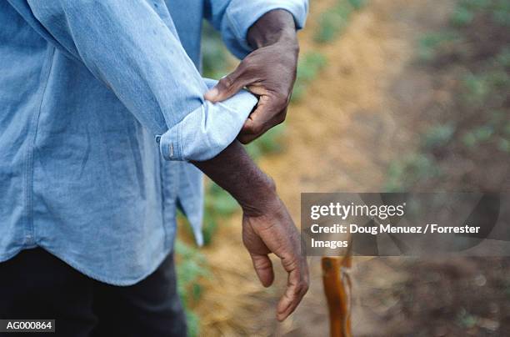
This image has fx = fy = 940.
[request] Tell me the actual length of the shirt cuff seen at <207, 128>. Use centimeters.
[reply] It measures roughly 15.5 cm.
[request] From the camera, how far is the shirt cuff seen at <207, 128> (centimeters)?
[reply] About 132.9 cm.
